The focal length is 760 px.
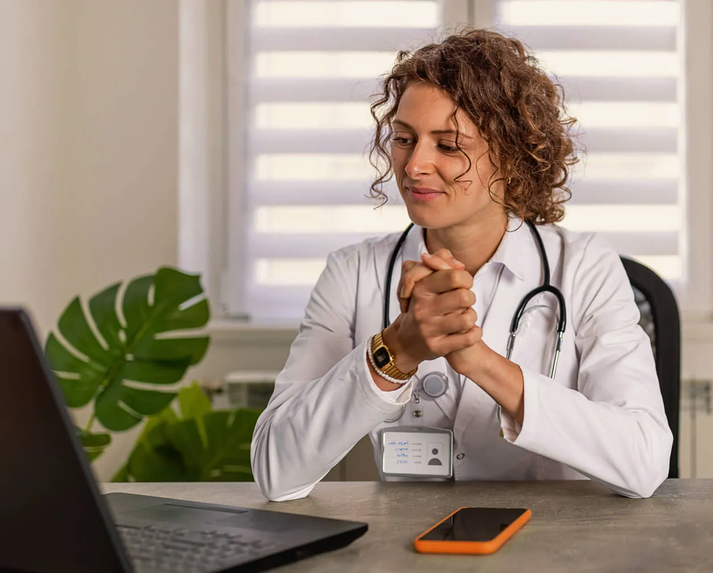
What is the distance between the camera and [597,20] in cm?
232

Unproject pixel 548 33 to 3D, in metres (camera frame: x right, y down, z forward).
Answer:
(0.58, -0.77, 2.31)

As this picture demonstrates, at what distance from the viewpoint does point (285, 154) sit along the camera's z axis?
2.34 meters

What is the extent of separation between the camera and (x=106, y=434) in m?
1.82

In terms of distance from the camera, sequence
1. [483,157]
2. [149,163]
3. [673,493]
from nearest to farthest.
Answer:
1. [673,493]
2. [483,157]
3. [149,163]

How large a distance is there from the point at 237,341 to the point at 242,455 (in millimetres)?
424

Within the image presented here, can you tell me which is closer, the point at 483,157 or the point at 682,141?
the point at 483,157

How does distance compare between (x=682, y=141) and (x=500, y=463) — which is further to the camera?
(x=682, y=141)

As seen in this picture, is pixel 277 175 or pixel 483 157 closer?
pixel 483 157

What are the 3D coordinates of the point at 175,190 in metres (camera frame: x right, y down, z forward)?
(-0.53, -0.28, 2.21)

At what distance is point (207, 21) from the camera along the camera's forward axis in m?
2.38

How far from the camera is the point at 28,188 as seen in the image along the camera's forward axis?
2018 mm

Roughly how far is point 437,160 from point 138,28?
53.0 inches

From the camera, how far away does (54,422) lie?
0.50 m

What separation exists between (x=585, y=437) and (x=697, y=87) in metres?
1.64

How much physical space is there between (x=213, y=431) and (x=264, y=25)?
1.27 m

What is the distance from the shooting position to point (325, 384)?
3.58 feet

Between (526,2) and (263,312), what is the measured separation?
4.16 ft

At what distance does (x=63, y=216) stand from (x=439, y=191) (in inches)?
54.6

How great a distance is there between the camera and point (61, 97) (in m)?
2.20

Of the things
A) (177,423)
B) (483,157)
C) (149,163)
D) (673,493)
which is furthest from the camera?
(149,163)

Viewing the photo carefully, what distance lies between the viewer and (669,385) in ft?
4.86

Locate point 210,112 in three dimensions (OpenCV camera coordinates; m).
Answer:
(-0.46, -0.55, 2.39)
